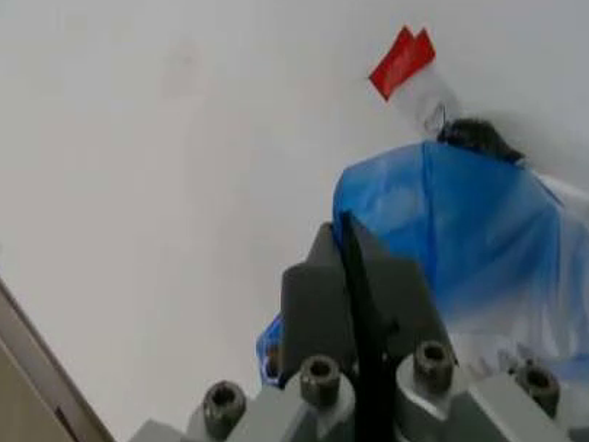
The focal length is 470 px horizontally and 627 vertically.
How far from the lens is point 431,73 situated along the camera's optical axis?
0.41m

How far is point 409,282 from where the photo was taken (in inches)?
4.34

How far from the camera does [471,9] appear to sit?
1.256 feet

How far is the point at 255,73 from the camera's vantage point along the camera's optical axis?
0.49 meters

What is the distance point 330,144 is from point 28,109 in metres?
0.47

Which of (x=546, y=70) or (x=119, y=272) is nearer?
(x=546, y=70)

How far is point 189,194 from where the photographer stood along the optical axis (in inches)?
23.14

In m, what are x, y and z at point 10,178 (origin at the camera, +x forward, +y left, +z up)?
(0.753, 0.455, 0.052)

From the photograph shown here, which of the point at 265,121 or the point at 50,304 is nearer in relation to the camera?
the point at 265,121

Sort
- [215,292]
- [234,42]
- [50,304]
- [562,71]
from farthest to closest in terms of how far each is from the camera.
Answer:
[50,304]
[215,292]
[234,42]
[562,71]

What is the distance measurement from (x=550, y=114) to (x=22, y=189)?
73.8 centimetres

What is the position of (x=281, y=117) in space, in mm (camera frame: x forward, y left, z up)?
(495, 13, 81)

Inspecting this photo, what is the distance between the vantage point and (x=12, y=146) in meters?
0.72

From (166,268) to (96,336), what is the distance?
0.23 metres

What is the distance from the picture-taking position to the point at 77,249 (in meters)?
0.73

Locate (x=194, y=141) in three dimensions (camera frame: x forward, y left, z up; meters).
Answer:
(0.559, 0.118, 0.070)

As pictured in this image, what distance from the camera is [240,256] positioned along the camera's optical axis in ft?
1.91

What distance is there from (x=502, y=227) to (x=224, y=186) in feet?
1.44

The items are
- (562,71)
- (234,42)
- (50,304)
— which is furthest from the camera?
(50,304)

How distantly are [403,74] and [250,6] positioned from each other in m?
0.16

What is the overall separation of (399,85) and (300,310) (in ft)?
1.16

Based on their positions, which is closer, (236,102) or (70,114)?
(236,102)

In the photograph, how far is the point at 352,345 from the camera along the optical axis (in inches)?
3.83
